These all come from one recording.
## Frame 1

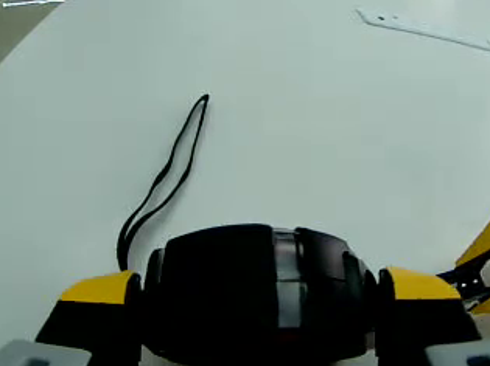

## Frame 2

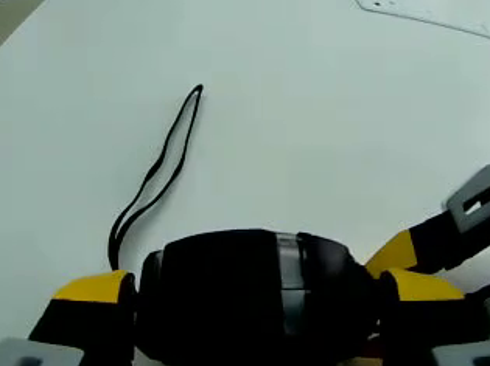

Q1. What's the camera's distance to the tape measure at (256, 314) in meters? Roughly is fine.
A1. Roughly 0.09 m.

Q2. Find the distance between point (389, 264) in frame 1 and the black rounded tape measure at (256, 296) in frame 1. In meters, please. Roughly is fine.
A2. Roughly 0.13 m.

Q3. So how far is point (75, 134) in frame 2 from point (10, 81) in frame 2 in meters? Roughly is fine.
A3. Roughly 0.12 m.

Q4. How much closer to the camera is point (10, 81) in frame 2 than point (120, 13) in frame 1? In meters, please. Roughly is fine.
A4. 0.11 m.

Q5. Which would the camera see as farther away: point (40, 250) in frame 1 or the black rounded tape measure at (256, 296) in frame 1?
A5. Point (40, 250) in frame 1.

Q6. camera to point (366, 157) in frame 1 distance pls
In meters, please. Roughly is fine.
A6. Roughly 0.24 m.

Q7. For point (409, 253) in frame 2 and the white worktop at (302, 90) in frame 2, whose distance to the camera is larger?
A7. The white worktop at (302, 90) in frame 2.

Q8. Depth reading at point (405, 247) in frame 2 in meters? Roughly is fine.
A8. Roughly 0.14 m.

